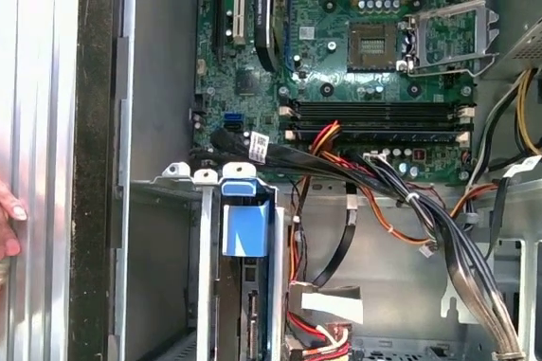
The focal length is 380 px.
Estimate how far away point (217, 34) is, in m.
0.329
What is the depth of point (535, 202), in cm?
22.0
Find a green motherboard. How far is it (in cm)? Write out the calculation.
Position in the image: (340, 50)
Edges: (197, 83), (474, 91)
Span in the image = sqrt((474 - 197)**2 + (91 - 83)**2) = 277 px
Physical span ~ 24.2 cm
Depth = focal length * physical span / span in the image = 380 * 24.2 / 277 = 33.2 cm
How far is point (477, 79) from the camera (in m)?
0.326
